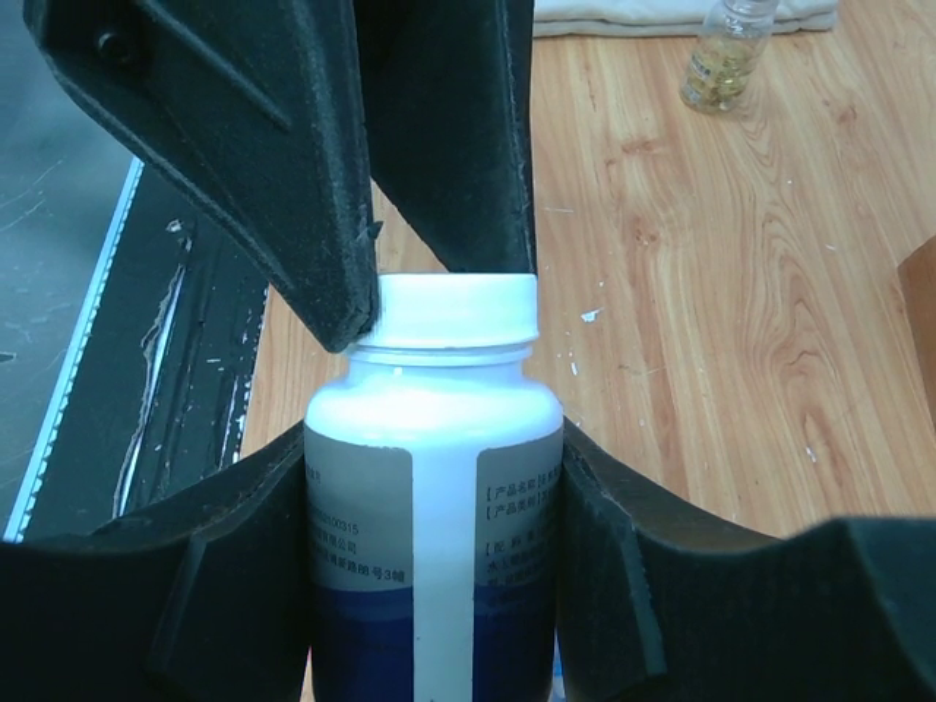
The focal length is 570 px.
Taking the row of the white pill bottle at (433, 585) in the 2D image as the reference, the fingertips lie above it.
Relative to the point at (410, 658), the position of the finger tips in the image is higher.
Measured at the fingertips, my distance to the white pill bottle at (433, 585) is 61 millimetres.
